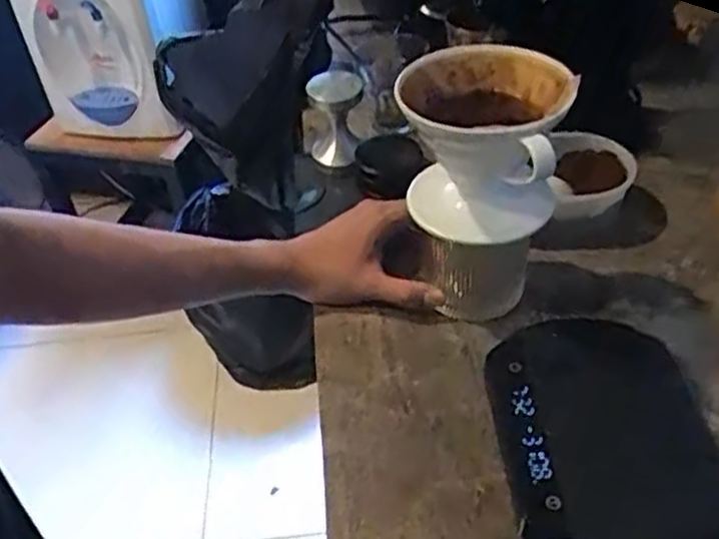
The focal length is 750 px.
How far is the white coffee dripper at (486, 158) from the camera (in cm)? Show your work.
Edge pixels: (486, 44), (486, 245)
Physical size ~ 13.7 cm
Size in the image = 245 - 44 = 201 px
Distance from the camera = focal length * physical size / size in the image = 750 * 13.7 / 201 = 51.1 cm
